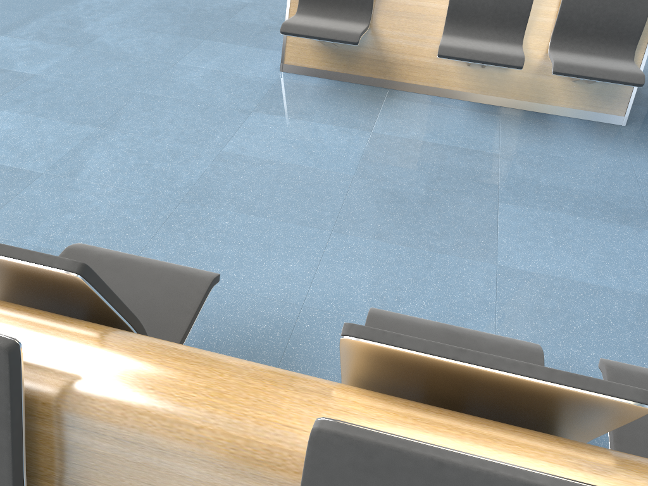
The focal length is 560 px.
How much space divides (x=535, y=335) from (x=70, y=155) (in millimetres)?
2399

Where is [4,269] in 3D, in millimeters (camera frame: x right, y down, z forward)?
(-610, 51, 1073)

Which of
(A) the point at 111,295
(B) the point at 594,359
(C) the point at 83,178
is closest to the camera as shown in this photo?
(A) the point at 111,295

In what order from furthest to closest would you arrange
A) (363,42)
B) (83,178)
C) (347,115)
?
(363,42), (347,115), (83,178)

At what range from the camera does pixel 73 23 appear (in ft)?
14.4

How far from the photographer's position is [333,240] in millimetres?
2506

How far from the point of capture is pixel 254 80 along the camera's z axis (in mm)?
3760

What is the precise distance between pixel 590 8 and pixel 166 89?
263cm

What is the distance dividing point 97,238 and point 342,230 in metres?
1.07

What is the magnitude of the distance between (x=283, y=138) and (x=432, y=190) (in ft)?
2.98

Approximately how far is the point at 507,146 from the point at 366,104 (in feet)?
2.98

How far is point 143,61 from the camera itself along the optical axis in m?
3.90

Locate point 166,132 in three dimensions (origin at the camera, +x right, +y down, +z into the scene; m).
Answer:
(-0.89, -0.62, 3.16)

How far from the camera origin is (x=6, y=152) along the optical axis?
2908mm

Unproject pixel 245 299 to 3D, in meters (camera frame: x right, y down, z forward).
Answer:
(-0.31, 0.22, 2.20)

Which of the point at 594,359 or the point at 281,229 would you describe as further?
the point at 281,229

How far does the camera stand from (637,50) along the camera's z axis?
134 inches

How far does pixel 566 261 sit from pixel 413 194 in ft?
2.56

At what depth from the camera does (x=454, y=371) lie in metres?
0.92

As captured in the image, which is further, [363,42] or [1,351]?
[363,42]

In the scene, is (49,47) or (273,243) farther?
(49,47)

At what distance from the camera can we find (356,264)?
239 centimetres

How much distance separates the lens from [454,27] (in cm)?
353
